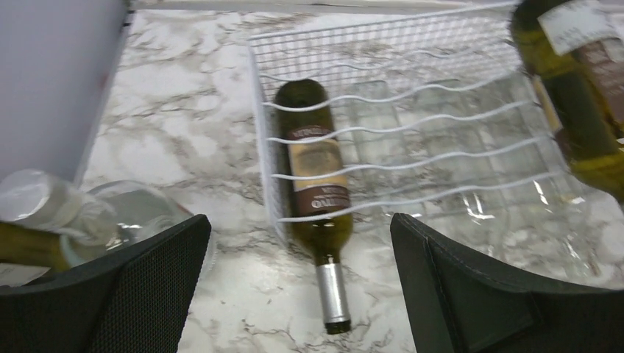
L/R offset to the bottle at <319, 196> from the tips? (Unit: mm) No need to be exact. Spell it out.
right by thirteen millimetres
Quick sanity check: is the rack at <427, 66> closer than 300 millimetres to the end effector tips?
no
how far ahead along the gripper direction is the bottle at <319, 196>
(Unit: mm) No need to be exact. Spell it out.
one hundred twenty millimetres
